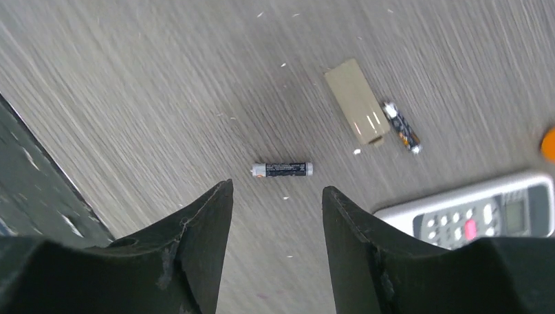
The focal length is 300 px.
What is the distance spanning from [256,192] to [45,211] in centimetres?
15.4

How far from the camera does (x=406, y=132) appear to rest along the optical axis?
0.204m

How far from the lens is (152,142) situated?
0.210 m

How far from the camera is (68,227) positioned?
0.728 ft

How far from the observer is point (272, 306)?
0.246m

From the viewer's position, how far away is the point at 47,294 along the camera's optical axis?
0.120ft

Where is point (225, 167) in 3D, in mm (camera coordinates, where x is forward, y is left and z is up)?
(216, 37, -8)

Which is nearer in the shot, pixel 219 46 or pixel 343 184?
pixel 219 46

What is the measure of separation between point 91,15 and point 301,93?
0.471 feet

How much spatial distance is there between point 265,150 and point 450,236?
15.0cm

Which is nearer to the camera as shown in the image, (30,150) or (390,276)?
(390,276)

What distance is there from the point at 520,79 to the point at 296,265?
0.215 metres

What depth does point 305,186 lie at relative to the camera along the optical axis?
22.2 cm

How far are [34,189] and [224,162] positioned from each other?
0.450ft

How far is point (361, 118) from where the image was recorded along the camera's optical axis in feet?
0.662

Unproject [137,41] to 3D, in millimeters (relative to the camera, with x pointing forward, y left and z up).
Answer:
(193, 91, 75)

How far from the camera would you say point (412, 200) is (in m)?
0.227

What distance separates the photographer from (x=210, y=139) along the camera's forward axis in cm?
21.0

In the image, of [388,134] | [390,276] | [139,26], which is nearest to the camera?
[390,276]

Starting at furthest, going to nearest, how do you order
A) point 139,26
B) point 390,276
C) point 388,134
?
point 388,134, point 139,26, point 390,276

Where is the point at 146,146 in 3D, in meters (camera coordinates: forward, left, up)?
(0.210, 0.092, 0.008)

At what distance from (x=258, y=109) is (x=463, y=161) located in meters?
0.158
